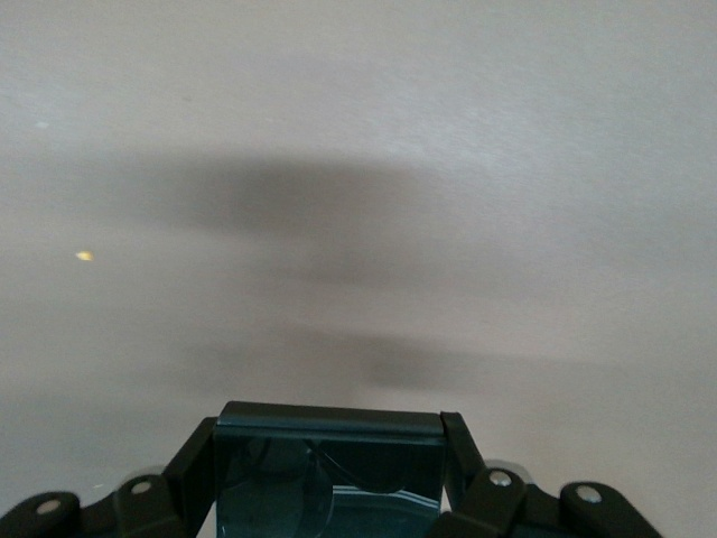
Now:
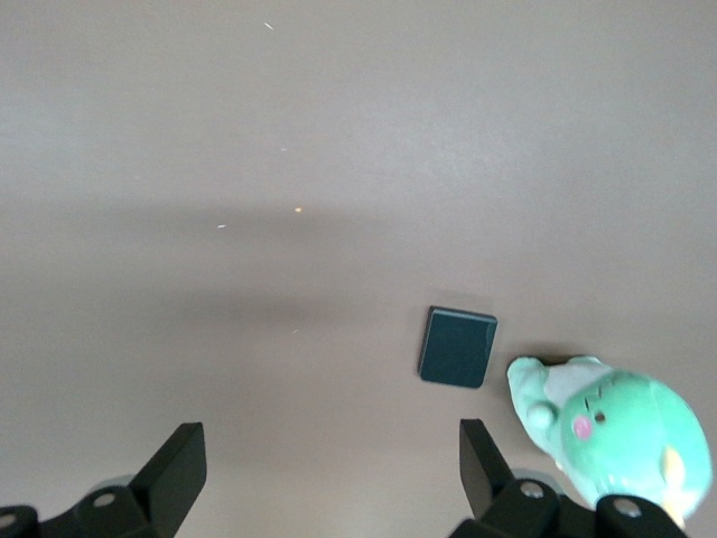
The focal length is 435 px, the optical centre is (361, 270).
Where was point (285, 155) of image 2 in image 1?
[45, 138]
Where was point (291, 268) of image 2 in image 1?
[78, 369]
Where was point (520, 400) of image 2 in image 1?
out of view
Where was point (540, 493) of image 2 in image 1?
on the gripper
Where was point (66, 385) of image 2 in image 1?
out of view
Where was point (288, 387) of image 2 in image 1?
out of view
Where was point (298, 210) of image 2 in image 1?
[82, 255]
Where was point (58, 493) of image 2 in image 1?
out of view
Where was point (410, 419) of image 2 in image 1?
out of view
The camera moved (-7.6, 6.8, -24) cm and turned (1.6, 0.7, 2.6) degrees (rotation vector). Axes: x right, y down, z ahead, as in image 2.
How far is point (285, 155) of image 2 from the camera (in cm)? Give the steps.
In image 1: (45, 138)
Lens distortion: small
With the camera's turn undone = (45, 138) rotated by (-1.6, -0.7, -2.6) degrees = (34, 165)
Shift in x = 34 - 285 = -251 px
Pixels from centre = 34 - 361 = -327 px
Depth = (focal length · move right - pixels from centre · move ahead) / shift = (435 · (-7.6) - (-327) · (-24)) / (-251) = (-3306 - 7848) / (-251) = -11154 / (-251) = 44.4 cm
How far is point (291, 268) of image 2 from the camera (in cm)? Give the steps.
In image 1: (78, 369)
Lens distortion: small
With the camera's turn undone = (78, 369) rotated by (-1.6, -0.7, -2.6) degrees = (73, 396)
Shift in x = 73 - 291 = -218 px
Pixels from centre = 73 - 361 = -288 px
Depth = (focal length · move right - pixels from centre · move ahead) / shift = (435 · (-7.6) - (-288) · (-24)) / (-218) = (-3306 - 6912) / (-218) = -10218 / (-218) = 46.9 cm
